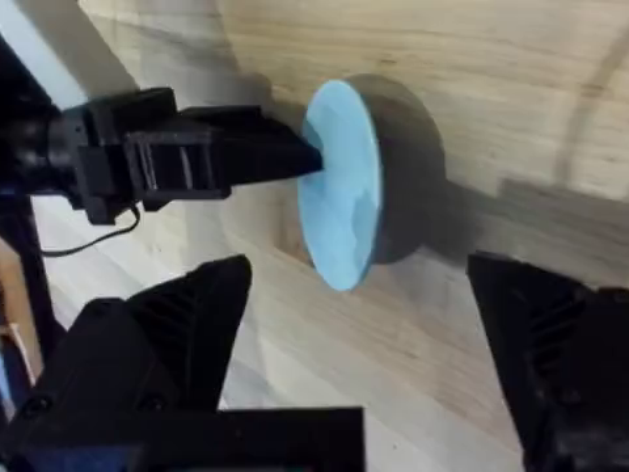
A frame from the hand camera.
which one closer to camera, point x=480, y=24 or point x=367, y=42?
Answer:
I'd say point x=480, y=24.
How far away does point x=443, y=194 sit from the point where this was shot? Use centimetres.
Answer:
That's 24.9 centimetres.
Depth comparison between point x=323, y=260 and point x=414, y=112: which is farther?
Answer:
Point x=323, y=260 sits farther back.
